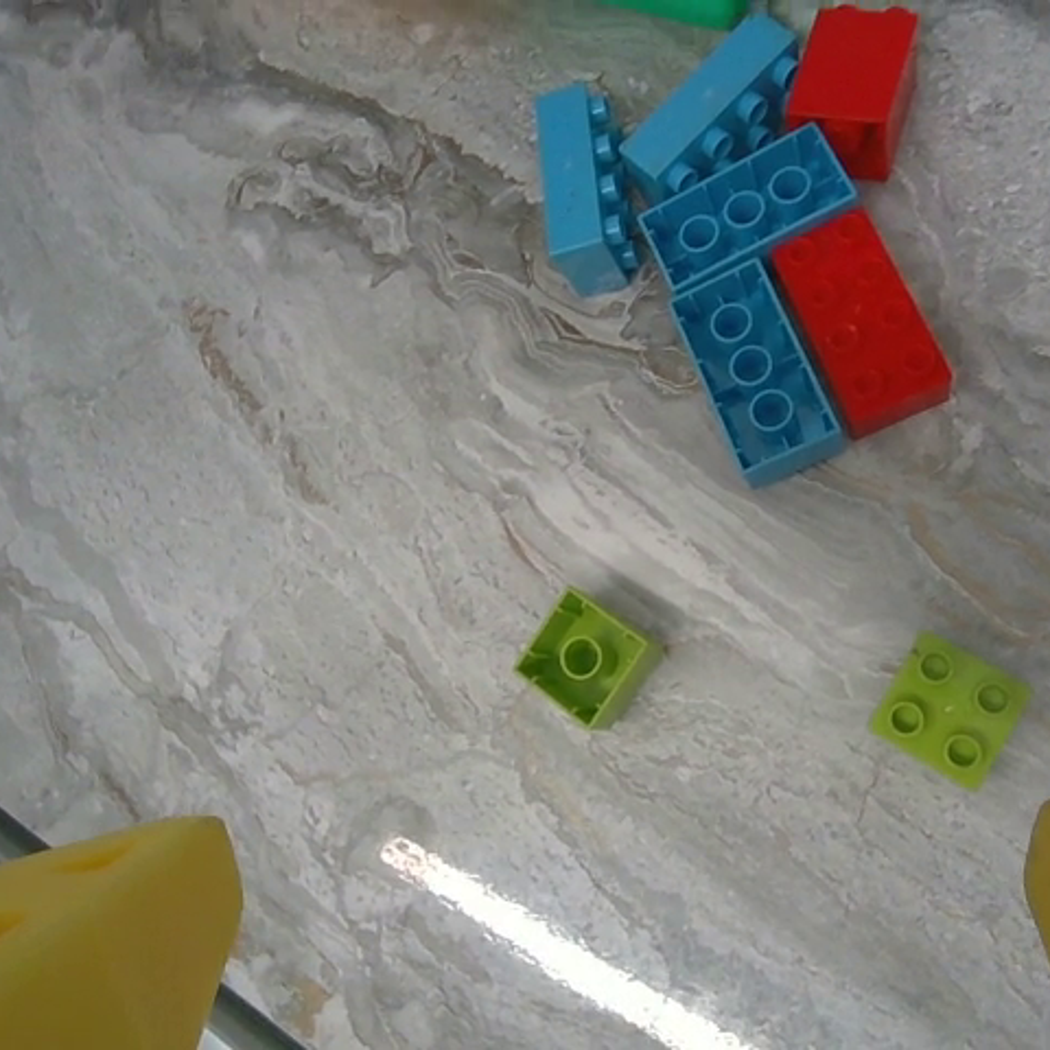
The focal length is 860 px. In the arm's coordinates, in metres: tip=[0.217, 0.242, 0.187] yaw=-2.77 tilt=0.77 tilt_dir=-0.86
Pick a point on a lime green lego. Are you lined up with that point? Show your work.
Lime green lego: pixel (952, 709)
Where the gripper would land if it went straight down: (810, 793)
Gap right in the image ≈ 0.042 m
Gap up in the image ≈ 0.021 m
Image right, in the arm's axes = (cos(yaw), sin(yaw)) = (cos(-2.77), sin(-2.77)) = (-0.932, -0.363)
Image up, in the arm's axes = (-sin(yaw), cos(yaw)) = (0.363, -0.932)
Move = gap right * image right + gap up * image up = 0.042 * (-0.932, -0.363) + 0.021 * (0.363, -0.932) = (-0.032, -0.035) m
Target = tip + move = (0.217, 0.242) + (-0.032, -0.035) = (0.185, 0.207) m
Distance to move = sqrt((-0.032)^2 + (-0.035)^2) = 0.047 m
Lined up (within 0.02 m)? 0.047 >= 0.02, so no
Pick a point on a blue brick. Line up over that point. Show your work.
Blue brick: pixel (782, 427)
Where the gripper would land if it went straight down: (810, 793)
Gap right in the image ≈ 0.002 m
Gap up in the image ≈ 0.105 m
Image right, in the arm's axes = (cos(yaw), sin(yaw)) = (cos(-2.77), sin(-2.77)) = (-0.932, -0.363)
Image up, in the arm's axes = (-sin(yaw), cos(yaw)) = (0.363, -0.932)
Move = gap right * image right + gap up * image up = 0.002 * (-0.932, -0.363) + 0.105 * (0.363, -0.932) = (0.036, -0.099) m
Target = tip + move = (0.217, 0.242) + (0.036, -0.099) = (0.253, 0.143) m
Distance to move = sqrt(0.036^2 + (-0.099)^2) = 0.105 m
Lined up before the move (within 0.02 m)? 0.105 >= 0.02, so no
